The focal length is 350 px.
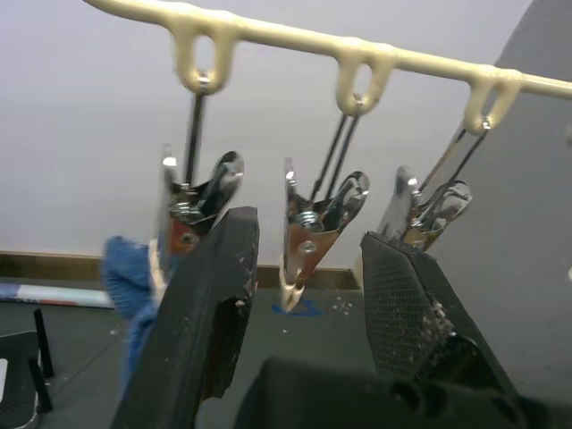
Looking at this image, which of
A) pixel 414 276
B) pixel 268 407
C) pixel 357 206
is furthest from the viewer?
pixel 357 206

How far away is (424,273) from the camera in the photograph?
7.6 cm

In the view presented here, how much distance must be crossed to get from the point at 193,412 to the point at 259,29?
0.438 feet

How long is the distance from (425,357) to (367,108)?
0.141 meters

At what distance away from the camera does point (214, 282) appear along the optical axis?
0.216ft

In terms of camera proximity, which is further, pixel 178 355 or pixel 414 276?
pixel 414 276

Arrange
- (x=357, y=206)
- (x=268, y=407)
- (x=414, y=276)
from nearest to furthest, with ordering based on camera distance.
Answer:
1. (x=268, y=407)
2. (x=414, y=276)
3. (x=357, y=206)

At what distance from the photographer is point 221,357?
2.66 inches

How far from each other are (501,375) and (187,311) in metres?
0.056

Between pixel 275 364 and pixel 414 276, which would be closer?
pixel 275 364

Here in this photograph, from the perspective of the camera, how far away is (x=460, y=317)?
0.066m

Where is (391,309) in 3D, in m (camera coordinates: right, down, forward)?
(0.023, 0.022, 0.081)

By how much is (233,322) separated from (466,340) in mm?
43

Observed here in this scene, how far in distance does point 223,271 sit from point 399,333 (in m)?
0.040

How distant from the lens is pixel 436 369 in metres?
0.066

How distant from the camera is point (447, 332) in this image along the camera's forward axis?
64mm

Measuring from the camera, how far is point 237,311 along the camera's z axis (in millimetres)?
66

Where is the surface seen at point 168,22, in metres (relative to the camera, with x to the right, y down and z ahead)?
(-0.044, -0.071, 0.128)

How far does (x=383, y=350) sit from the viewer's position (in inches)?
3.19

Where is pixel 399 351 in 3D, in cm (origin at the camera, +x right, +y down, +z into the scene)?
(2.3, 2.9, 7.5)

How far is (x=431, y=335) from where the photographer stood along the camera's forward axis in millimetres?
66

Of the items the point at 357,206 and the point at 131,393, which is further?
the point at 357,206

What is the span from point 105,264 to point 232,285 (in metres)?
0.144
